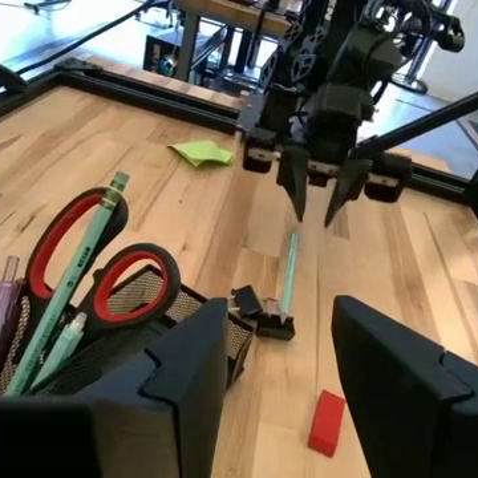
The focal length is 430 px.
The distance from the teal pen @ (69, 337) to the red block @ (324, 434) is 8 in.
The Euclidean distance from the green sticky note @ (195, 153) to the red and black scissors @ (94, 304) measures 17 in.
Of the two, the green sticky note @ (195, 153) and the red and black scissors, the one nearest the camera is the red and black scissors.
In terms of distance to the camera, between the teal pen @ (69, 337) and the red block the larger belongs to the red block.
